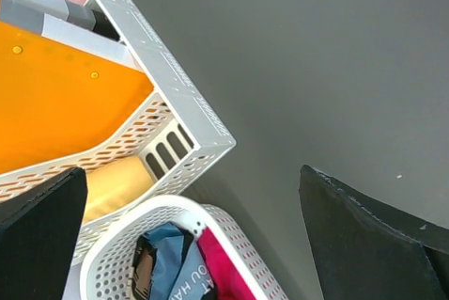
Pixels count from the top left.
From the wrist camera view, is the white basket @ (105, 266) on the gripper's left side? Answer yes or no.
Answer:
Yes
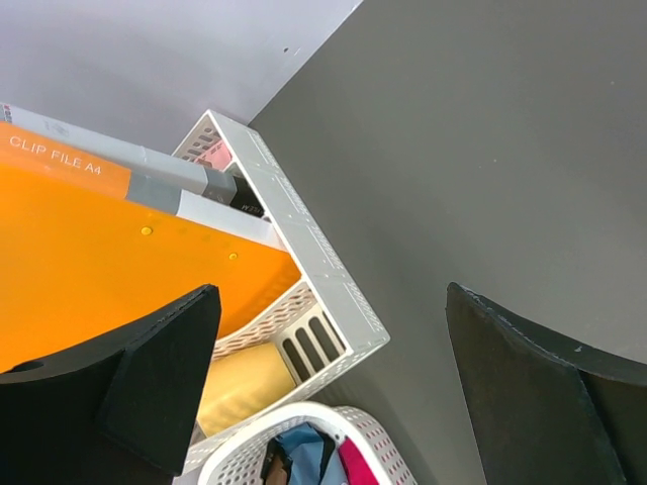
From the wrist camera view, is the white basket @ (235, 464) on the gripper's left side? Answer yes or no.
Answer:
Yes
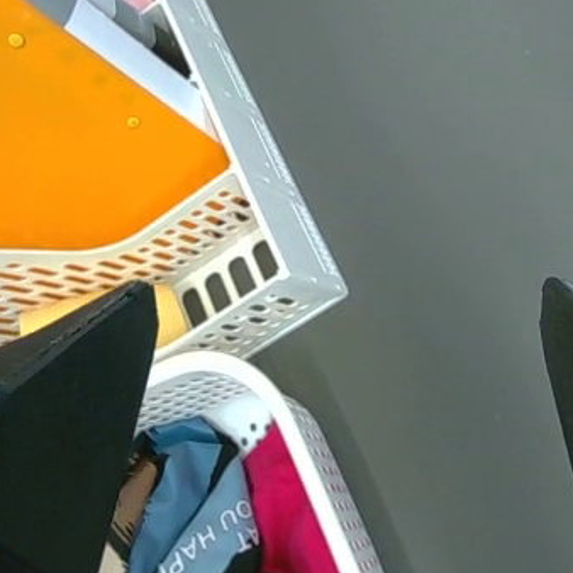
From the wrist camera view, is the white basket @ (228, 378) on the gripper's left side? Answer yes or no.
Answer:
Yes
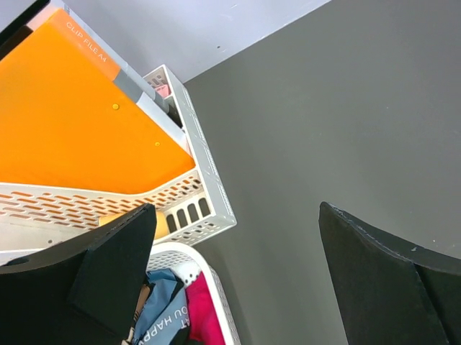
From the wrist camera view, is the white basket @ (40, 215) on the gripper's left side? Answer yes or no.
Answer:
Yes
